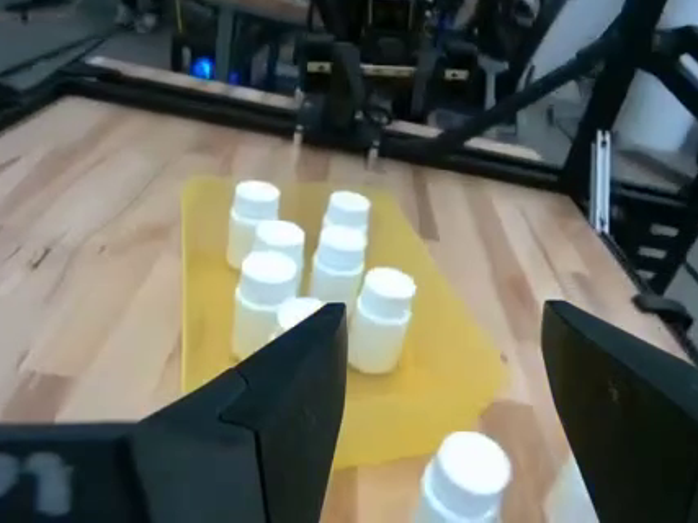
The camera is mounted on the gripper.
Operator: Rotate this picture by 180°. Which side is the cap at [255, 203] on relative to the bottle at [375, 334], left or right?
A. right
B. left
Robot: A
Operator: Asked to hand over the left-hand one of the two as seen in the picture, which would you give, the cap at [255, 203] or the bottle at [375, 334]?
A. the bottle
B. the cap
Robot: B
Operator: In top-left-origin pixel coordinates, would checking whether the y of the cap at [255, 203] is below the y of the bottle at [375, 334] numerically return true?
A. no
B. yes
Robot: B
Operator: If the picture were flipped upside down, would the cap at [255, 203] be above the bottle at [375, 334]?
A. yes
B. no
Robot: B
